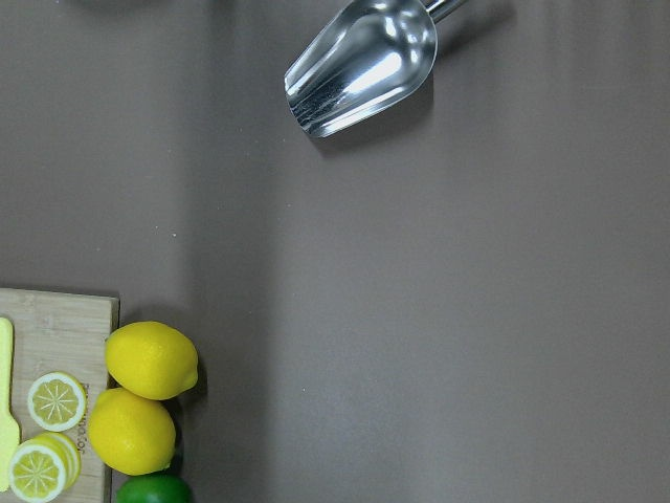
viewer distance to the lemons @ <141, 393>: 0.44 m
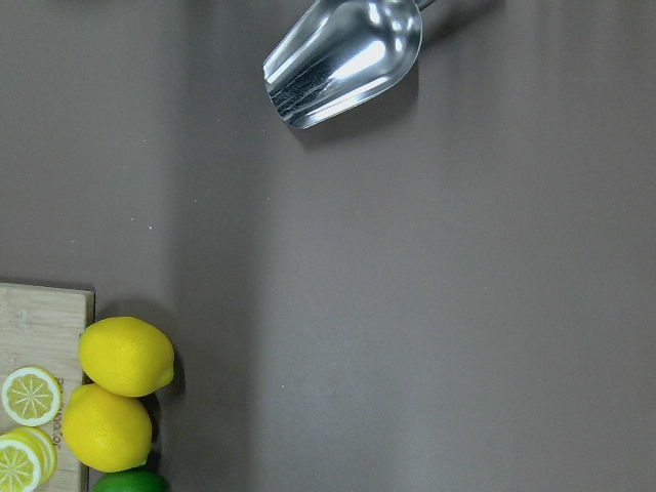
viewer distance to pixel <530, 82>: 0.43 m
